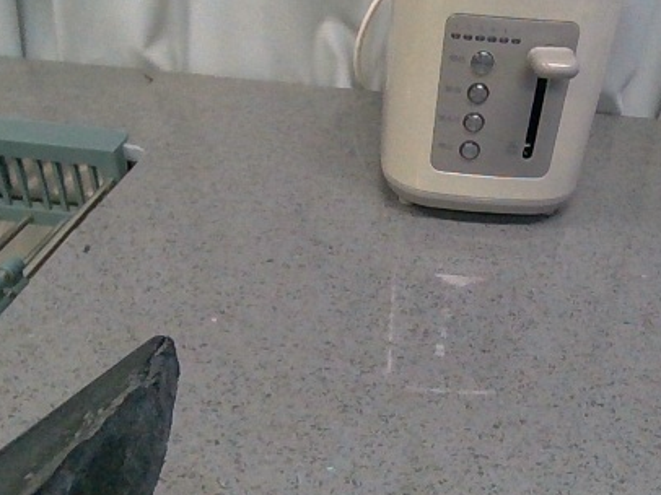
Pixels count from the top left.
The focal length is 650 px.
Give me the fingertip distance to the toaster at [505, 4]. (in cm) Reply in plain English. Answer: The straight-line distance between the gripper tips and the toaster at [505, 4] is 34.4 centimetres.
